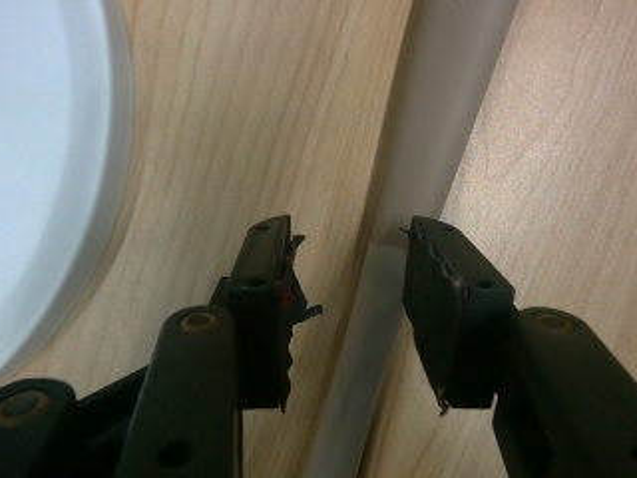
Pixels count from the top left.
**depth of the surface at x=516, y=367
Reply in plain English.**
The range from the camera to the surface at x=516, y=367 is 67 millimeters.

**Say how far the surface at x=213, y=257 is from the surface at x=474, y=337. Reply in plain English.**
The segment joining the surface at x=213, y=257 and the surface at x=474, y=337 has a length of 79 millimeters.

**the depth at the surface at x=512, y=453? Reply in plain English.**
From where the picture was taken, the surface at x=512, y=453 is about 67 millimeters away.

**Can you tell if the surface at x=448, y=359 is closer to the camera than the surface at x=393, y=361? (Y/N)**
Y

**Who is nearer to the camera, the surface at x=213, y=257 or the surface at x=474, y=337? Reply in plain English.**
Of the surface at x=474, y=337 and the surface at x=213, y=257, the one nearer the lens is the surface at x=474, y=337.

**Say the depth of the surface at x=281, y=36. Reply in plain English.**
The estimated depth of the surface at x=281, y=36 from the camera is 125 millimeters.

